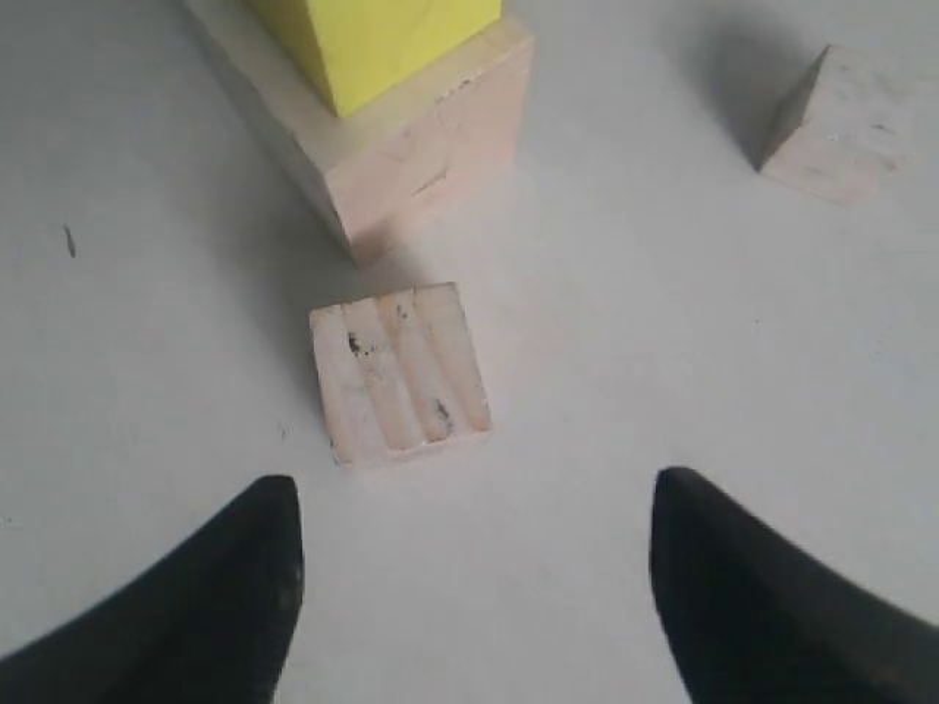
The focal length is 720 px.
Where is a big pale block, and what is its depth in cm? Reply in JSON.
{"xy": [396, 358], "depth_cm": 22.7}
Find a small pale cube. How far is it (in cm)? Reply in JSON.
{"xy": [842, 131], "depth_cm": 26.3}
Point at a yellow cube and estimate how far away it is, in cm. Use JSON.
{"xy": [354, 47], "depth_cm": 18.9}
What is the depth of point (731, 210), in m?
0.296
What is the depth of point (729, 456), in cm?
26.8
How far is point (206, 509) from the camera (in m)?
0.262
